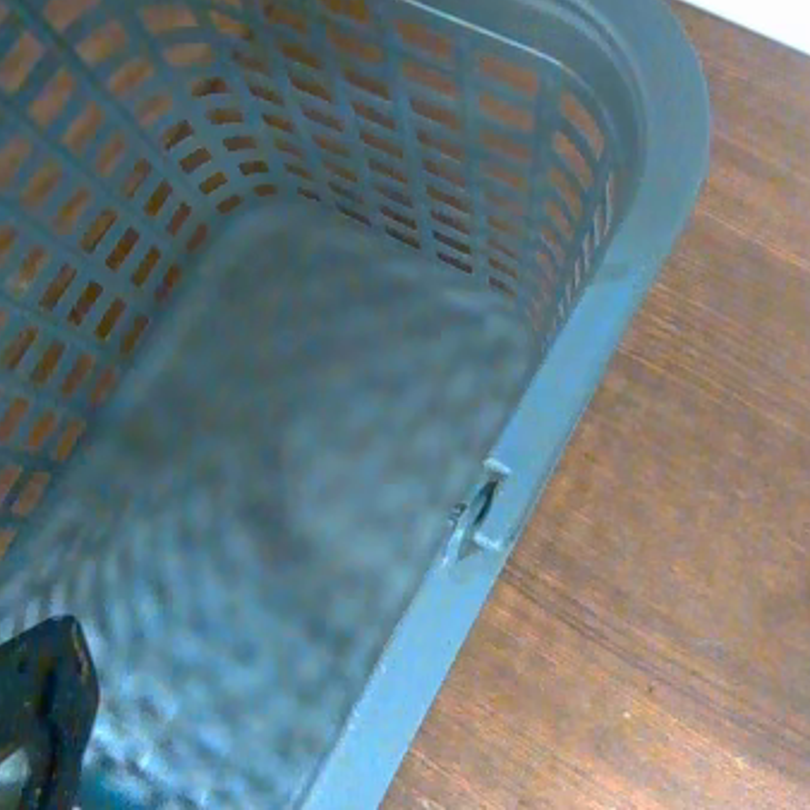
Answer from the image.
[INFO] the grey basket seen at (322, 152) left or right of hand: Left.
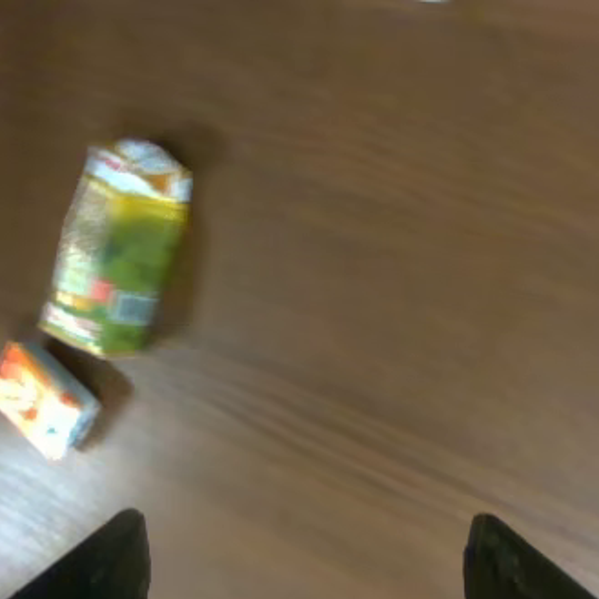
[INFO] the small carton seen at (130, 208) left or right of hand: Left.
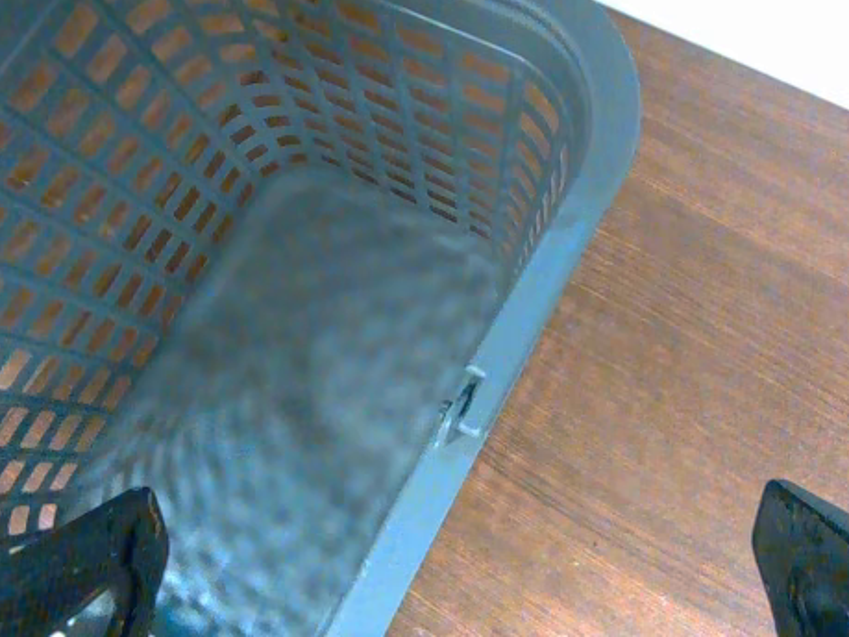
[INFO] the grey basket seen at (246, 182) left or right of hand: Left.
